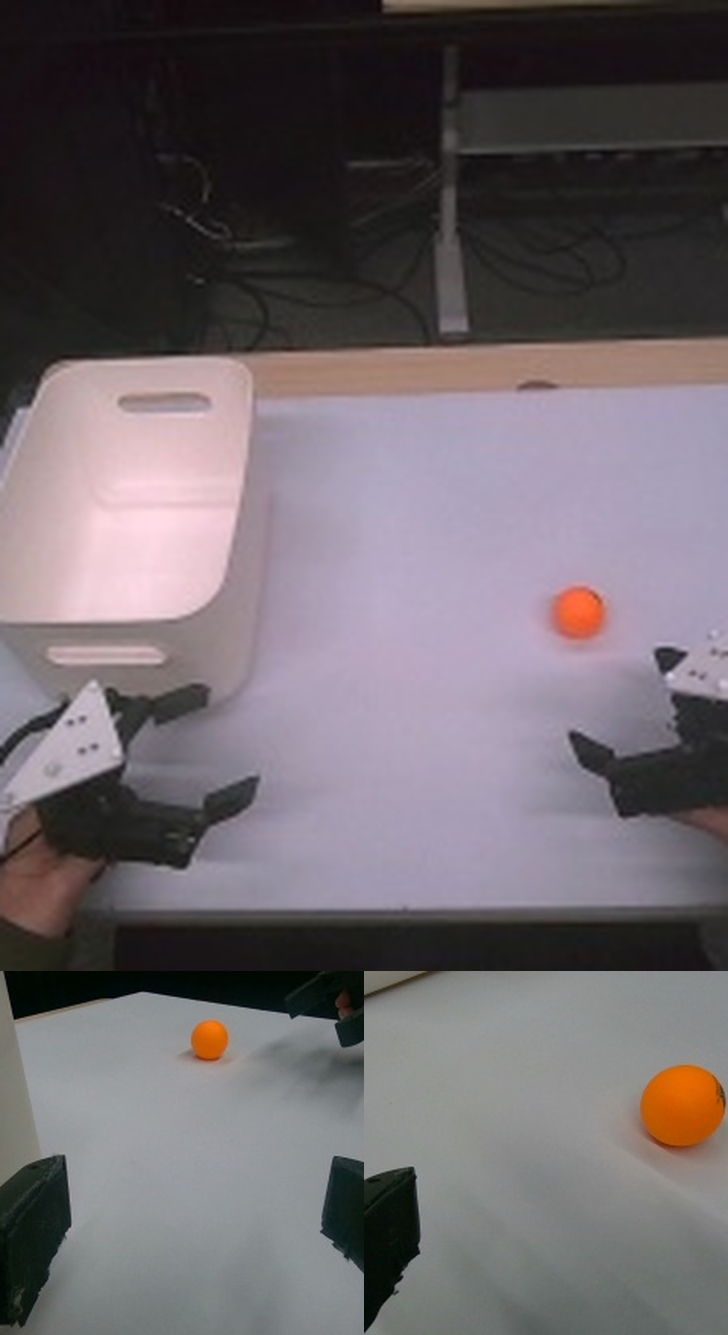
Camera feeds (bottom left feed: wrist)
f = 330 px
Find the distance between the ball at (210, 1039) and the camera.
34.5 centimeters
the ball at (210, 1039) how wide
3.9 centimeters
